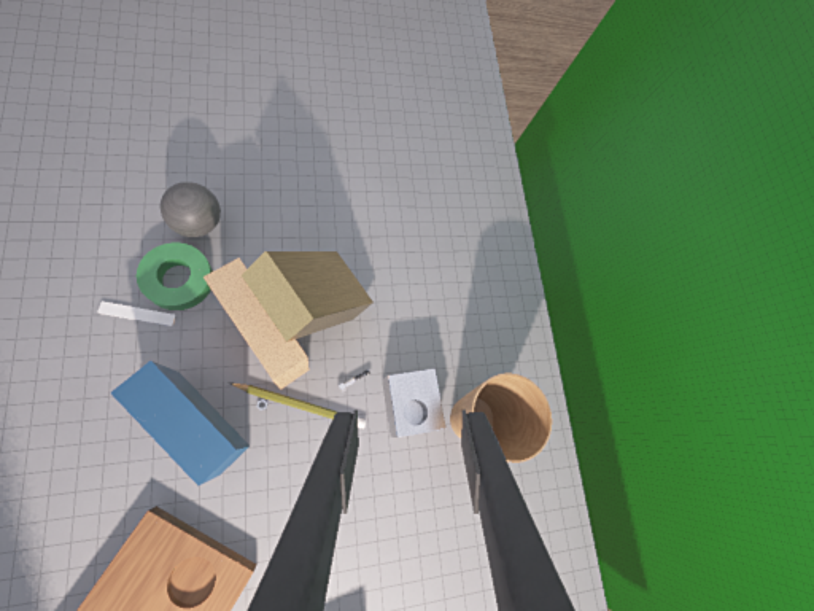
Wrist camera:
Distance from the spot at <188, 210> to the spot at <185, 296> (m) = 0.086
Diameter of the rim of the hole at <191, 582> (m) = 0.039
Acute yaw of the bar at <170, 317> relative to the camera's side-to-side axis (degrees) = 8
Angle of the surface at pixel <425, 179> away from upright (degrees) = 90
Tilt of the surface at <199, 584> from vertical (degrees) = 90
